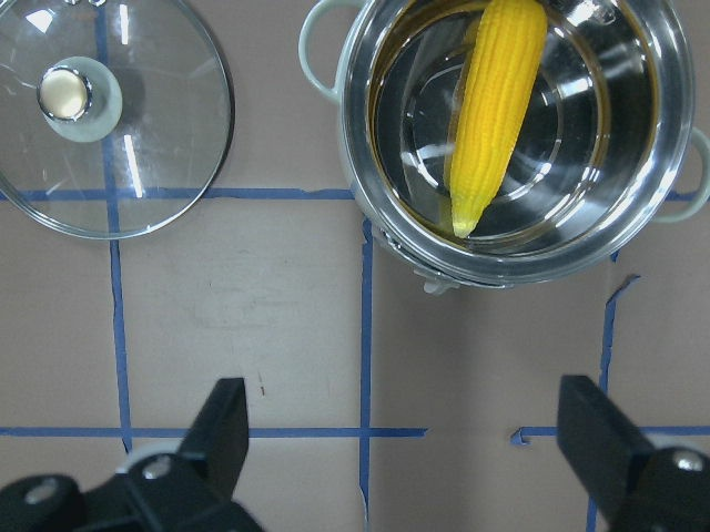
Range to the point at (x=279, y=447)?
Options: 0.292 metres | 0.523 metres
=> 0.523 metres
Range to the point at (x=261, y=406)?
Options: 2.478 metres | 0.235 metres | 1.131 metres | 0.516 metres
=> 0.516 metres
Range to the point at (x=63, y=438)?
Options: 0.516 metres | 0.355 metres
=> 0.516 metres
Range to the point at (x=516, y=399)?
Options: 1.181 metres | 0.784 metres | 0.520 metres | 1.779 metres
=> 0.520 metres
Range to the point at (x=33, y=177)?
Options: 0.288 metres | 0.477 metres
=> 0.477 metres
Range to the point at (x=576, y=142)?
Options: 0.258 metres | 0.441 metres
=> 0.441 metres
